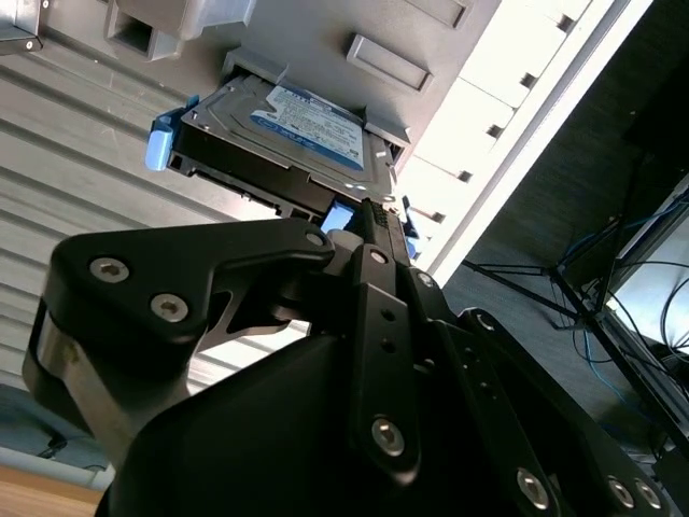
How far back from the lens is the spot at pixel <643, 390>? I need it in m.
0.924 meters.
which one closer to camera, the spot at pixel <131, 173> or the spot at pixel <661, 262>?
The spot at pixel <131, 173>.
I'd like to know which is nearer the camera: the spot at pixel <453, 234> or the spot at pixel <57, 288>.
The spot at pixel <57, 288>.
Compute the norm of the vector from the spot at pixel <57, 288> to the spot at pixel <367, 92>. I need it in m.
0.262 meters.
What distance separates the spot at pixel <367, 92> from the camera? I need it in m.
0.295 meters.
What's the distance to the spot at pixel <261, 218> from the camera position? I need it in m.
0.355 meters.
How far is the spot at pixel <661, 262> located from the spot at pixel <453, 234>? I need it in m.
1.129 meters.
